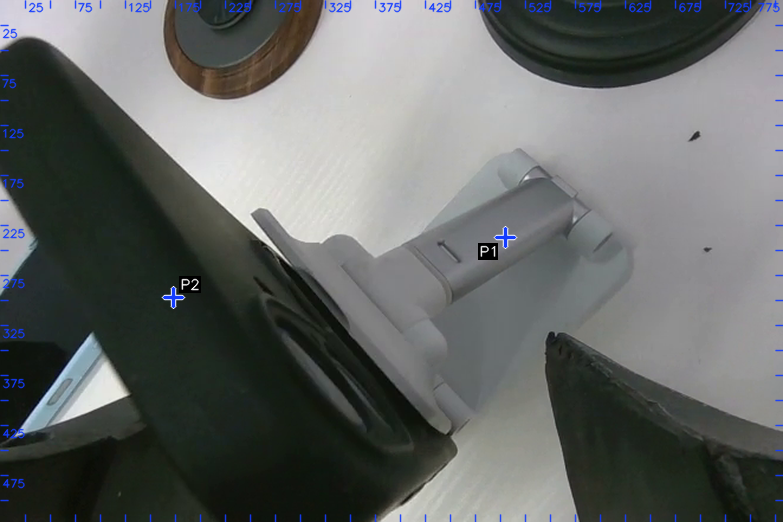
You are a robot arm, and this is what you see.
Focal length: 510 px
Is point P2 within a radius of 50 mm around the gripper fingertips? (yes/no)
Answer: no
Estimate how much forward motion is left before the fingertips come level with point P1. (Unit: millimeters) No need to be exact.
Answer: 26
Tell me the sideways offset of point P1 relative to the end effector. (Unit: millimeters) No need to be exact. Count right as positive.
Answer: 30
